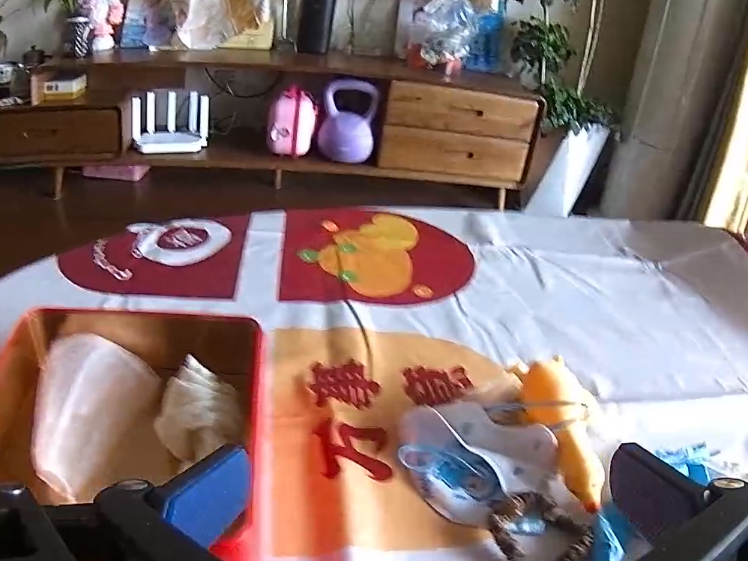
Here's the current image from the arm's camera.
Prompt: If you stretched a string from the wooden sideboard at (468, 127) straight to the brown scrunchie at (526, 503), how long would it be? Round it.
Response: 5 feet.

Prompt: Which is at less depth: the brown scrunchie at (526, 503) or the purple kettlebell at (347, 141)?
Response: The brown scrunchie.

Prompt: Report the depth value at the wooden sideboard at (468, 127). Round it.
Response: 6 feet.

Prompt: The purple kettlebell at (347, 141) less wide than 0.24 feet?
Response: Nope.

